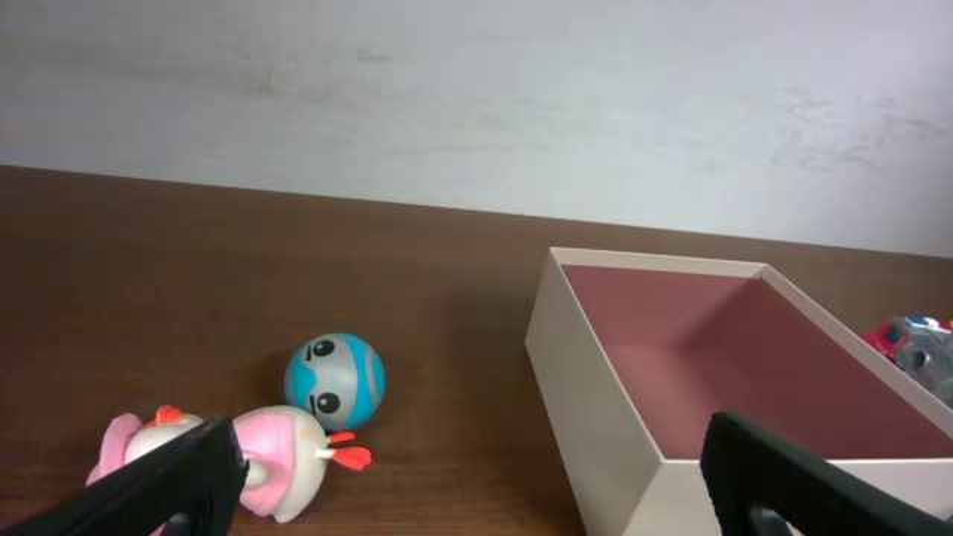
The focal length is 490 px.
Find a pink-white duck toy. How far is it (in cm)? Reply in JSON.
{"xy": [286, 441], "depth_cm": 23.3}
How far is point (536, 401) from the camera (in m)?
0.353
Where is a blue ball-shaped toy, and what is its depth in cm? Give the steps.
Position in the image: (335, 384)
Endpoints: (297, 352), (376, 406)
Size in the image = sqrt((376 - 297)**2 + (406 - 352)**2) = 96 px
True size ~ 5.5 cm
Depth = focal length * true size / size in the image = 490 * 5.5 / 96 = 28.1 cm
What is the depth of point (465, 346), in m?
0.394
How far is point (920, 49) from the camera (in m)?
0.602
